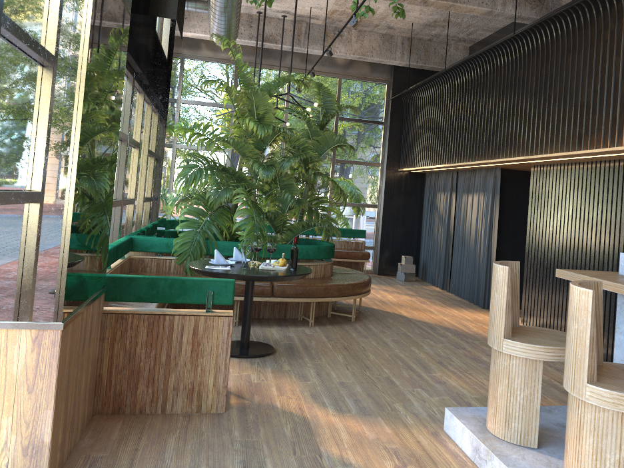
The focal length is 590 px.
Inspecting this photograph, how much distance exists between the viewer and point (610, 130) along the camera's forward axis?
4981mm

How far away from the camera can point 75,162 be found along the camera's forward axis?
278 centimetres

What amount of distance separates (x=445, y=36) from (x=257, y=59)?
347 cm

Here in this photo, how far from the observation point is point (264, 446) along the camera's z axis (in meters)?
3.51

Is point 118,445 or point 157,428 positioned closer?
point 118,445

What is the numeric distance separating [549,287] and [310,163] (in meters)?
3.27

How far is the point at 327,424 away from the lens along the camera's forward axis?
3.87 meters

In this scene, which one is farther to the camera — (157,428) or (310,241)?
(310,241)

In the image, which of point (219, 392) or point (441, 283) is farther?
point (441, 283)

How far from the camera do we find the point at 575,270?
4.01 metres

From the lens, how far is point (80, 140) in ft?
9.19

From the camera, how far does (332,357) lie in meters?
5.41

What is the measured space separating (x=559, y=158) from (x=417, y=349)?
2.48m

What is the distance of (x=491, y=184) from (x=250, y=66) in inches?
201

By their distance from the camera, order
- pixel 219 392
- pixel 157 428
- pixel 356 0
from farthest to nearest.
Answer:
pixel 356 0 → pixel 219 392 → pixel 157 428

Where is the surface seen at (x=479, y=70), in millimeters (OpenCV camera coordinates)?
(2282, -2230, 7777)

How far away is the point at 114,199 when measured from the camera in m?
6.48

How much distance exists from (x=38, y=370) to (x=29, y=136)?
1.04 meters

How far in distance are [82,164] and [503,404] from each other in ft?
8.38

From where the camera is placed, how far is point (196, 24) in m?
9.87

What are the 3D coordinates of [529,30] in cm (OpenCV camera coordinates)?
(242, -228, 626)

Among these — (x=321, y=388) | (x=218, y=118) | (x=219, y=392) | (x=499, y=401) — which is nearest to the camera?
(x=499, y=401)

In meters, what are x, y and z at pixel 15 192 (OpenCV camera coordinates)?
(-1.30, -0.19, 2.75)
